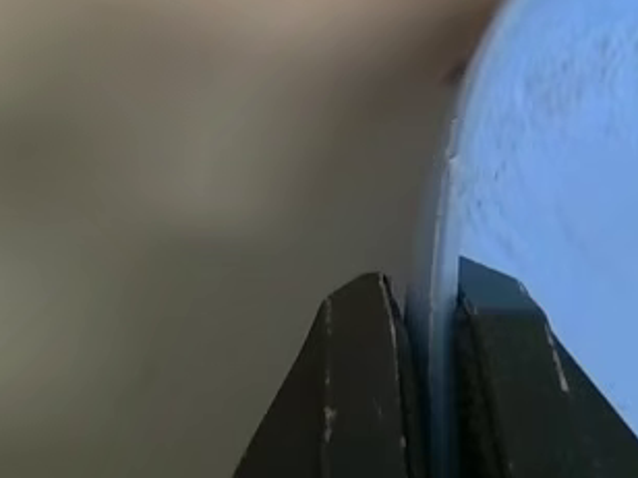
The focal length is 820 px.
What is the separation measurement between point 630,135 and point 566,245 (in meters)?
0.034

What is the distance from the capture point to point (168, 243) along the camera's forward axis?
128 millimetres

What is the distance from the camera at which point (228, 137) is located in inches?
5.50

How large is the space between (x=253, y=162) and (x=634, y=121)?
7.4 cm

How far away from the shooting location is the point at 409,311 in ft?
0.279

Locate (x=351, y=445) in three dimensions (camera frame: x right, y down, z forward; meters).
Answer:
(0.003, 0.017, 0.066)

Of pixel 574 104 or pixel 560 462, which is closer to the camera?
pixel 560 462

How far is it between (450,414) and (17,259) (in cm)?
7.2

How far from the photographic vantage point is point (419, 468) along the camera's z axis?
2.67 inches

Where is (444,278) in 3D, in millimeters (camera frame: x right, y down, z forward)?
(13, 4, 82)

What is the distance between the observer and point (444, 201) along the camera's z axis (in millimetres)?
87

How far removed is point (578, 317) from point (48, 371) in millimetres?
80

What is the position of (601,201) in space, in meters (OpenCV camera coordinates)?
(0.050, -0.007, 0.143)

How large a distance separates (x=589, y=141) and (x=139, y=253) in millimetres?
81

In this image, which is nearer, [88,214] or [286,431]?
[286,431]

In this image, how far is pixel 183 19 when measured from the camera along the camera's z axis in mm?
146

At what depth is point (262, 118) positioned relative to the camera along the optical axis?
5.66 inches

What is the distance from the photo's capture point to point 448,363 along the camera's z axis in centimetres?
7.8

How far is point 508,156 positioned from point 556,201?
0.013 m

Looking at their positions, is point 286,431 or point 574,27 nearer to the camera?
point 286,431

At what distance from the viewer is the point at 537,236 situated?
130mm
